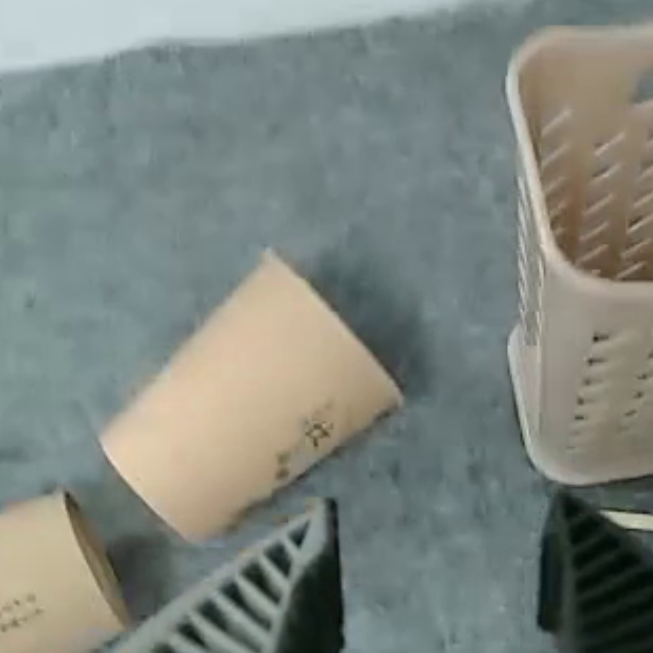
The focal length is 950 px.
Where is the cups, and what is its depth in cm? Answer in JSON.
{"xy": [253, 403], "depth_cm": 31.9}
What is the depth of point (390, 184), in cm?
40.8
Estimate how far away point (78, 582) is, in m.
0.312
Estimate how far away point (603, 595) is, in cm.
10.7
